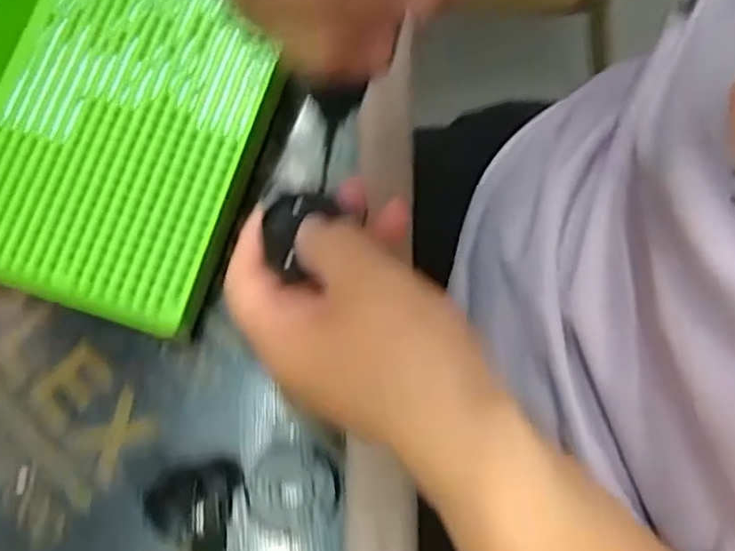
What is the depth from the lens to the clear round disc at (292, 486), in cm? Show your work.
Opposite edges: (244, 488), (341, 488)
Real size across the view: about 4.4 cm
Size in the image = 341 - 244 = 97 px
Focal length: about 630 px
Depth = focal length * real size / size in the image = 630 * 4.4 / 97 = 28.6 cm
